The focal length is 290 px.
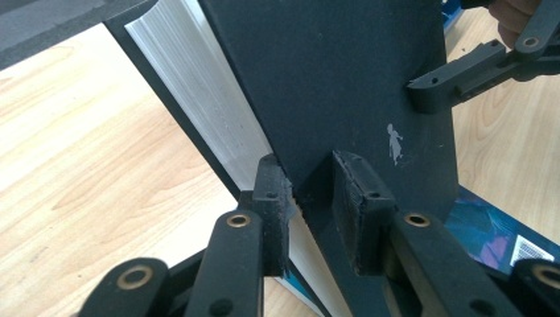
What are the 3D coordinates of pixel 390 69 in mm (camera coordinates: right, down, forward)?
(54, -44, 142)

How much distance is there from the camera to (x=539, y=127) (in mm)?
362

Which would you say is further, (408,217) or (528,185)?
(528,185)

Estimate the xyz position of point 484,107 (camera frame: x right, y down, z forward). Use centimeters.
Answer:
(26.4, -6.6, 36.9)

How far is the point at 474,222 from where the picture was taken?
248mm

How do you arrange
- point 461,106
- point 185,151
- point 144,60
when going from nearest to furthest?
point 144,60 → point 185,151 → point 461,106

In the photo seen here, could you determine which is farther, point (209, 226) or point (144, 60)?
point (209, 226)

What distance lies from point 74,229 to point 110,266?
1.85 inches

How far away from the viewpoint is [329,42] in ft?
0.326

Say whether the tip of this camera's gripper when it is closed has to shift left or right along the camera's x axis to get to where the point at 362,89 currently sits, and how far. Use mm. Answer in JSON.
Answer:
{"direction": "right", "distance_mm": 25}

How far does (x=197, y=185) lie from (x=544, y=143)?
413mm

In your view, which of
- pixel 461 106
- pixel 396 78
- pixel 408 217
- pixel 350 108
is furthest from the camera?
pixel 461 106

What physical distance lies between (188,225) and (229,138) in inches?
6.74

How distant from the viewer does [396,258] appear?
2.62 inches

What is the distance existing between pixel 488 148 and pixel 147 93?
40.0 cm

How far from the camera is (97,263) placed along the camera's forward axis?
229mm

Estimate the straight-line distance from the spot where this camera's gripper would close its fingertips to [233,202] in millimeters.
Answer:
166

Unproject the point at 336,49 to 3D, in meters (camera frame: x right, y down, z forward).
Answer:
(0.020, -0.039, 0.102)

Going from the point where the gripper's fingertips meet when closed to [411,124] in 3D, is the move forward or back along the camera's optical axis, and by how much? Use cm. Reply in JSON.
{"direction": "forward", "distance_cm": 5.6}

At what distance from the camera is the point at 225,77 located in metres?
0.091

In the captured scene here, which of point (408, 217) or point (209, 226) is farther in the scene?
point (209, 226)

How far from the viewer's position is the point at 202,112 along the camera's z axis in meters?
0.101

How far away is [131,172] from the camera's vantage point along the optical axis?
0.272m

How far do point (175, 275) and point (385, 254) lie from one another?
0.050 metres

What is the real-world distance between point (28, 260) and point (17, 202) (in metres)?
0.055

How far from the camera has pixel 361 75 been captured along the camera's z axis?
0.118 m

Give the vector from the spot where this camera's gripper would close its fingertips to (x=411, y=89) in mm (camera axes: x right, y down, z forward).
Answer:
(65, -47, 49)
